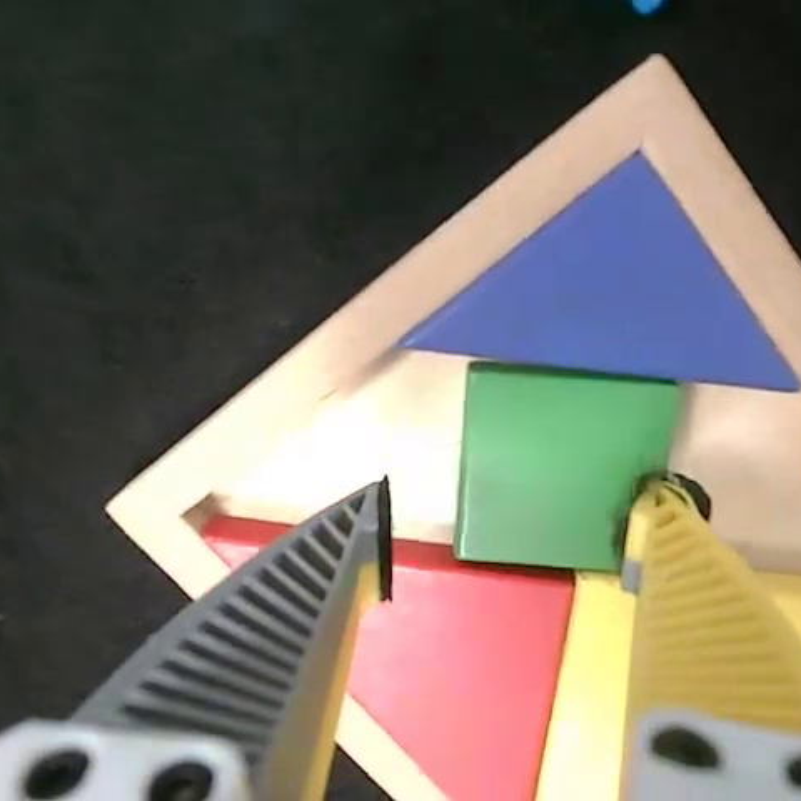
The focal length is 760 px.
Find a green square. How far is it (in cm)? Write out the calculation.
Pixel: (558, 441)
Edge pixels: (462, 459), (636, 478)
Span in pixels = sqrt((636 - 462)^2 + (478 - 459)^2) = 175 px
True span: about 3.0 cm
Depth = focal length * true span / span in pixels = 760 * 3.0 / 175 = 13.0 cm
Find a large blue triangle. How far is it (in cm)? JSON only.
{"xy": [618, 291], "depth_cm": 12.0}
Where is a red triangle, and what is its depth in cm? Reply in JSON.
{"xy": [454, 659], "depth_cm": 14.5}
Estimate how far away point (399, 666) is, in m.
0.146
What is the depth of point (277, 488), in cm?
14.2
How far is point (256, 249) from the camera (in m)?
0.128
